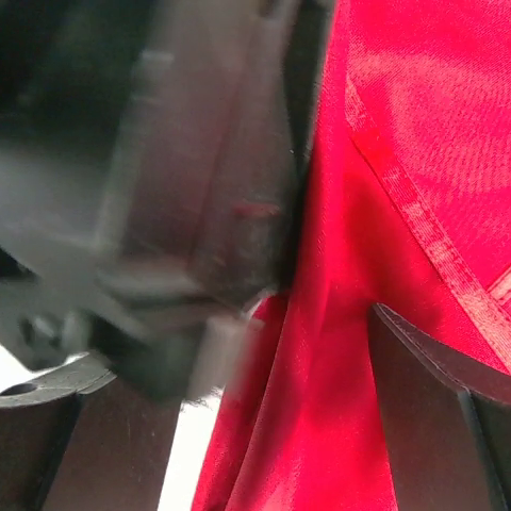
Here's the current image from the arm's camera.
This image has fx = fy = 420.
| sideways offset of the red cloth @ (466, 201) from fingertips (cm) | 6.2 to the right |
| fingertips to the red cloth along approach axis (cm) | 2.3 |
